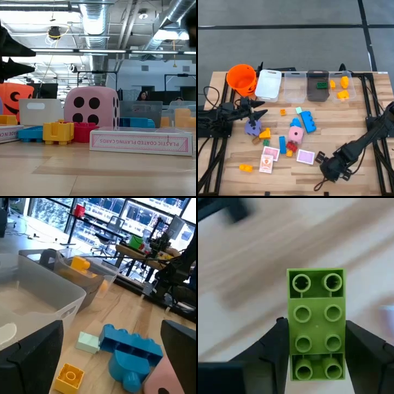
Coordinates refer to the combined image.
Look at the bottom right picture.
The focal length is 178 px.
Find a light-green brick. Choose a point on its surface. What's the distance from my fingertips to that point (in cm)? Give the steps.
Where the fingertips would meet: at (317, 327), depth ≈ 10.9 cm
Light-green brick: at (317, 323), depth ≈ 9.5 cm
Forward = object depth - fingertip depth = 9.5 - 10.9 = -1.4 cm
Right of the fingertips ≈ -0.1 cm
Down from the fingertips ≈ -0.4 cm
Distance = sqrt(forward^2 + right^2 + down^2) = sqrt((-1.4)^2 + (-0.1)^2 + (-0.4)^2) = 1.5 cm
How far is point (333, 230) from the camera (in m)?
0.159
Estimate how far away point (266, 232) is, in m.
0.155
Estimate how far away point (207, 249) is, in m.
0.152
